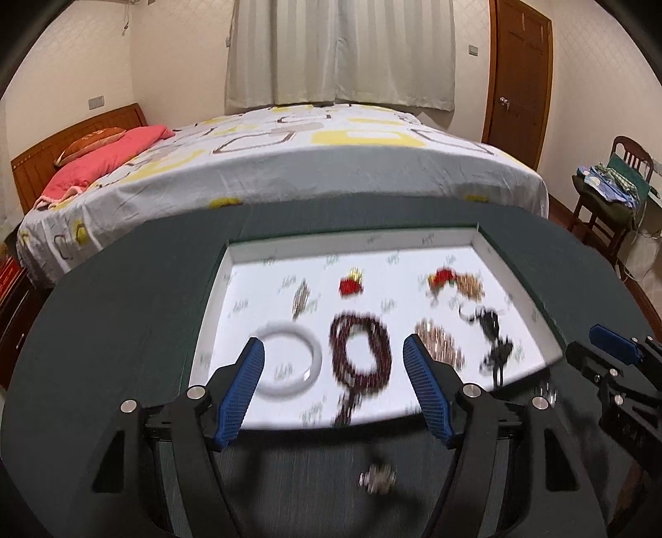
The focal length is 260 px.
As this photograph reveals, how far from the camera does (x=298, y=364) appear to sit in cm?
20.2

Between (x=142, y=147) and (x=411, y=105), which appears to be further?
(x=411, y=105)

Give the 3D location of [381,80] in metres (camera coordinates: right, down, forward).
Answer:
(0.328, -1.354, 1.341)

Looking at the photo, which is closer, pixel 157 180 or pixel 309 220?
pixel 309 220

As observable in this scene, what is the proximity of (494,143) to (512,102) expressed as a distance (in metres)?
0.467

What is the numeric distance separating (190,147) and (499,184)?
0.961 meters

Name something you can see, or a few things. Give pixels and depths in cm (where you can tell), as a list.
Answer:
- wooden door [521, 75]
- wooden chair [608, 211]
- white bangle [290, 359]
- shallow white tray [476, 242]: 30.7 cm
- round table [124, 311]: 24.9 cm
- bed [290, 166]: 47.7 cm

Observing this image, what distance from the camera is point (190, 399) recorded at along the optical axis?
2.68 inches

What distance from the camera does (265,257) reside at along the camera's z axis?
0.300 metres

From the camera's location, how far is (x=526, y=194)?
507 mm

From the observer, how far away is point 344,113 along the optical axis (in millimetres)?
1075

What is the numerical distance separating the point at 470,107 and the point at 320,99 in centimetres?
121.3

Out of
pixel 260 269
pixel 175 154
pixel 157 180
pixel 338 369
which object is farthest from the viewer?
pixel 175 154

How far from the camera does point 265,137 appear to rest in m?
0.624

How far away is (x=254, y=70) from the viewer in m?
1.260

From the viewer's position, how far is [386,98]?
1.428m

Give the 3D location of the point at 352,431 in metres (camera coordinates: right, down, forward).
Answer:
(0.014, 0.112, 0.160)

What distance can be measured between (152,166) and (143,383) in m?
0.701
